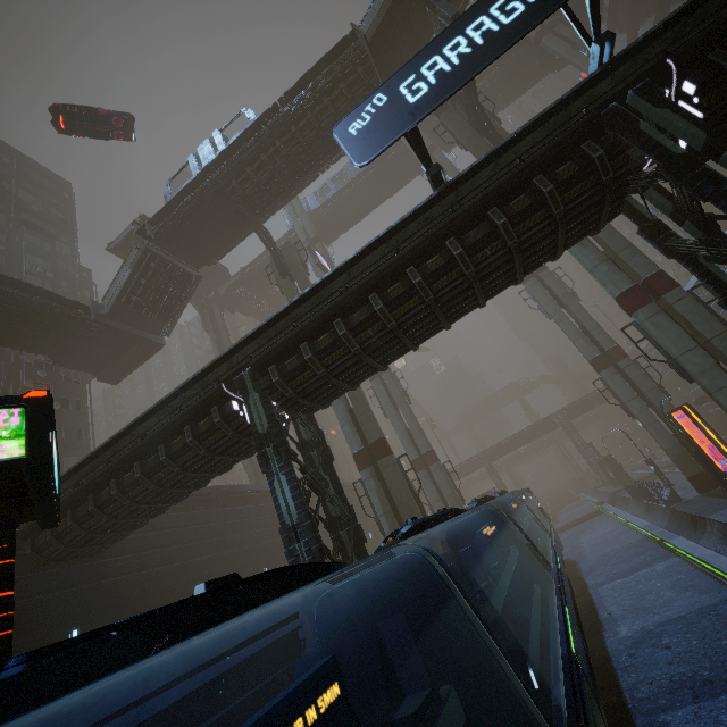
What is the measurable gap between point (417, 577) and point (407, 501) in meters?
14.6

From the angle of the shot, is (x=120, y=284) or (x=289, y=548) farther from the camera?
(x=120, y=284)

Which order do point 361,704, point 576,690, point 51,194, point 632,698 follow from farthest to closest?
point 51,194 → point 632,698 → point 576,690 → point 361,704

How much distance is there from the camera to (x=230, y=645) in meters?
18.2

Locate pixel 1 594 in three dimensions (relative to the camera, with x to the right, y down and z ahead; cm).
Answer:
(-530, 339, 532)

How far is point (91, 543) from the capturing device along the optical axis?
15.3 m

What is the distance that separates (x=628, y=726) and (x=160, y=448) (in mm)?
15681

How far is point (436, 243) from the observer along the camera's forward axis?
34.3 feet

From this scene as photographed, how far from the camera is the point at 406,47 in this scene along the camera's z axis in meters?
23.9

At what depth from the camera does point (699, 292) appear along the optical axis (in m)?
33.1

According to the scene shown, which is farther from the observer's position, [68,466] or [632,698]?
[68,466]

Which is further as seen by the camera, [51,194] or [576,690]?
[51,194]

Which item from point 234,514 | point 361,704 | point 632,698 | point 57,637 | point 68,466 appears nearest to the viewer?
point 361,704

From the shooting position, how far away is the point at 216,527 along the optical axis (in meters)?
23.9

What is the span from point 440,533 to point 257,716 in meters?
59.1

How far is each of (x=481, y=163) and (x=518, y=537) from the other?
11237 mm

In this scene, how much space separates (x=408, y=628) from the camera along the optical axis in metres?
3.98

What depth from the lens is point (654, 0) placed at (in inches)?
1312

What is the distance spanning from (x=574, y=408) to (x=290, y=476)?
57.0 meters

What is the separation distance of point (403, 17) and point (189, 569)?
35747 mm

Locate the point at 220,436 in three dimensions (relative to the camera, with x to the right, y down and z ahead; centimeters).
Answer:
(-492, 253, 1255)

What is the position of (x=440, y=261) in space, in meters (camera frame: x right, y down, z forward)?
(2.17, -2.88, 10.30)

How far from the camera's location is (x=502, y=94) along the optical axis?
41125 millimetres
